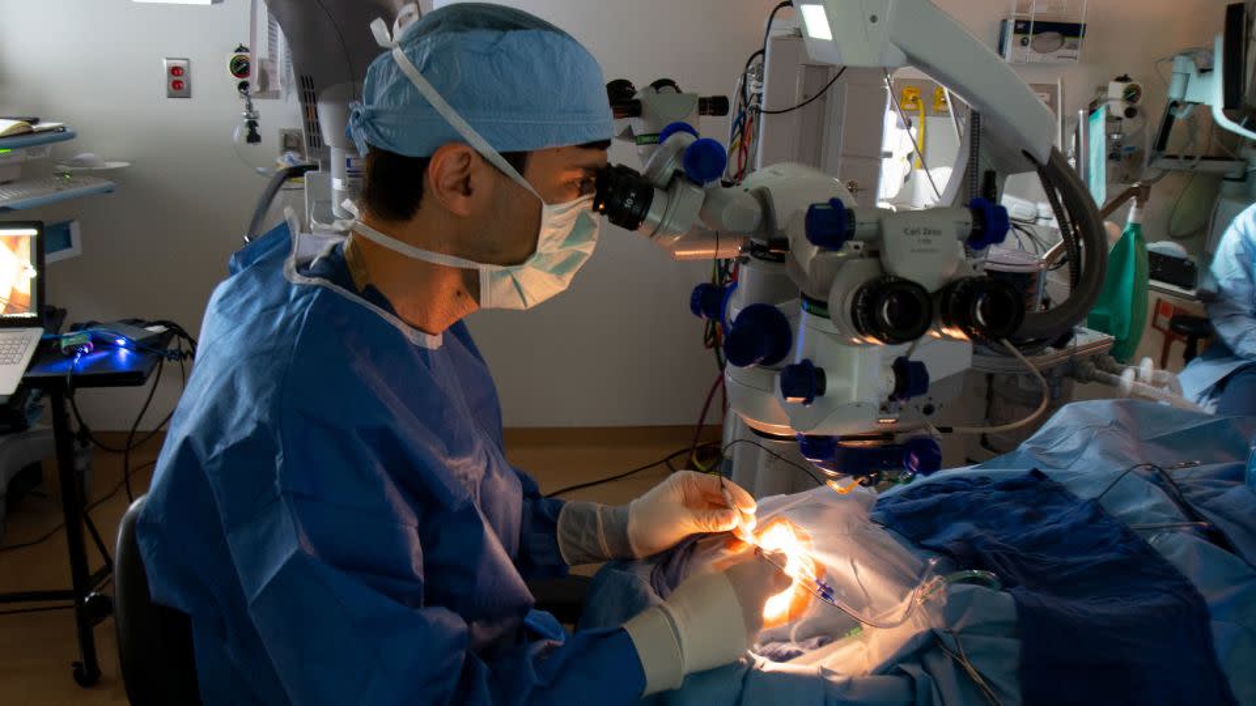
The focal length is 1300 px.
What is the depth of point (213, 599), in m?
1.235
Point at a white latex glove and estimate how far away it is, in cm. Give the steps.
Position in the image: (704, 622)
Opposite edges: (641, 666), (779, 570)
Span in pixels = √((779 − 641)² + (666 − 570)²) = 168 px
Physical span ≈ 17.0 cm
Depth = focal length × physical span / span in pixels = 1300 × 17.0 / 168 = 131.5 cm
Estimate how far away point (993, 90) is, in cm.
112.8
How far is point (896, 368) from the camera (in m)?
1.158
